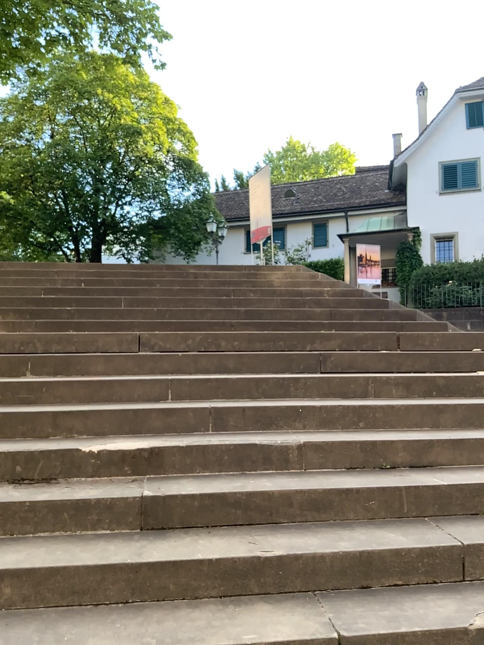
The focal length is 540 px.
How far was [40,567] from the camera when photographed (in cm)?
191

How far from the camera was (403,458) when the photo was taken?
271cm

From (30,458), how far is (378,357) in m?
2.31

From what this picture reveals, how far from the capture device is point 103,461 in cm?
264

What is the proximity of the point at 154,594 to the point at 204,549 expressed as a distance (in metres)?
0.23

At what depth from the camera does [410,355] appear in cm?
380

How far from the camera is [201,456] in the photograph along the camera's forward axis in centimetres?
274

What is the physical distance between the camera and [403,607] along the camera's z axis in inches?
74.4

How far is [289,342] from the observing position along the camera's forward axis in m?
3.93

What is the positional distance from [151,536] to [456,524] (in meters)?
1.27

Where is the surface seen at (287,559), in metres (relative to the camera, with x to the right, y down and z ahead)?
(0.17, 0.90, 2.00)

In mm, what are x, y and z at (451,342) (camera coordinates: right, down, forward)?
(1561, 202, 4016)

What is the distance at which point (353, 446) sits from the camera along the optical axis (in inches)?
111

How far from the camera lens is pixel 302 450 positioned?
9.13ft

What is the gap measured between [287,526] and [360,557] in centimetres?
35

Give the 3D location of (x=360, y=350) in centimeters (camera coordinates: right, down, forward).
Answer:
(85, 25, 385)

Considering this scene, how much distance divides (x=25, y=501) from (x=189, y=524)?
710 mm
